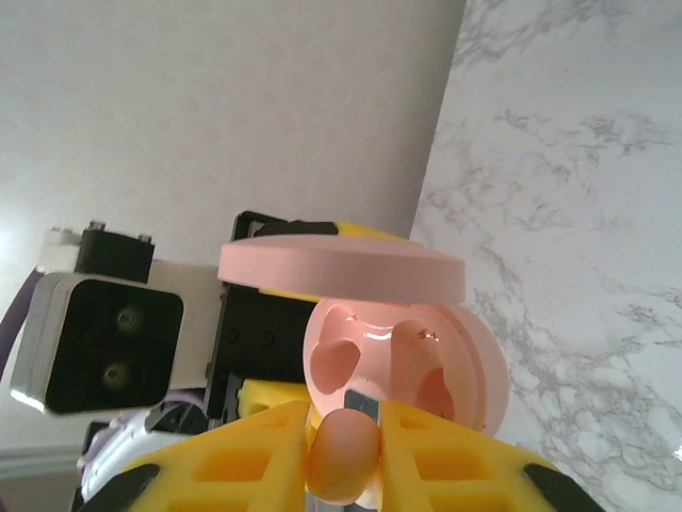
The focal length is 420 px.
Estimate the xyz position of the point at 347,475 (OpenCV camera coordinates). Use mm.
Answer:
(1, 40, 77)

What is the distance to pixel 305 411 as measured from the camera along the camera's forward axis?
83mm

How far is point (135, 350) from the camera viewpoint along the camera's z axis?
14.5 centimetres

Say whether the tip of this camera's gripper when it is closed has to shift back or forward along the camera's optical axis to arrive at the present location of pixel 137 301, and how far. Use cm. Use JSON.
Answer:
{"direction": "forward", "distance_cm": 5.2}

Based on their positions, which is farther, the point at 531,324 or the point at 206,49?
the point at 206,49

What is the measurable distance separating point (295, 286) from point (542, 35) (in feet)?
1.75

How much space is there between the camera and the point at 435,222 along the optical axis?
0.66 metres

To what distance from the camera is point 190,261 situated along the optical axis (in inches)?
26.58

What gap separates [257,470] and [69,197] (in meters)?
0.65

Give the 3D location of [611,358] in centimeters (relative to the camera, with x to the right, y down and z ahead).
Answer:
(24.2, 9.3, 37.3)

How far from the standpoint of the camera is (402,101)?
71.3 centimetres

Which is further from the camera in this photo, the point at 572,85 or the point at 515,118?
the point at 515,118

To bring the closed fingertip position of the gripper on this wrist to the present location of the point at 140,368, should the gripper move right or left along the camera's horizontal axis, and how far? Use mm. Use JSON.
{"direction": "left", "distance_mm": 73}

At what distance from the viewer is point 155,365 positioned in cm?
15.1

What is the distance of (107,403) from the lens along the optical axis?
0.14 m

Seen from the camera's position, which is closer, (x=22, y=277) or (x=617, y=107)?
(x=617, y=107)

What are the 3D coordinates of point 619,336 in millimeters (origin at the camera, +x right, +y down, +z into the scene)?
(247, 72, 367)

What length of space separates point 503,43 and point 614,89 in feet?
0.66

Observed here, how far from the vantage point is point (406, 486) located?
0.06 meters

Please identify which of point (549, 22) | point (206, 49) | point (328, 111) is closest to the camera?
point (549, 22)

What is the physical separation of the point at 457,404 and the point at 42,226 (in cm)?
67.9

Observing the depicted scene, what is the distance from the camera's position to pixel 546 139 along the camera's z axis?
0.46 m

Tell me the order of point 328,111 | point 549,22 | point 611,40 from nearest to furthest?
1. point 611,40
2. point 549,22
3. point 328,111

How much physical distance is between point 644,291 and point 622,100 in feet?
0.58

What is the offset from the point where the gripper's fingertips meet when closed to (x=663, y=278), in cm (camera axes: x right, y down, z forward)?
(26.2, -1.7, 24.4)

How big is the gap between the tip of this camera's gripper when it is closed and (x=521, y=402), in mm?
438
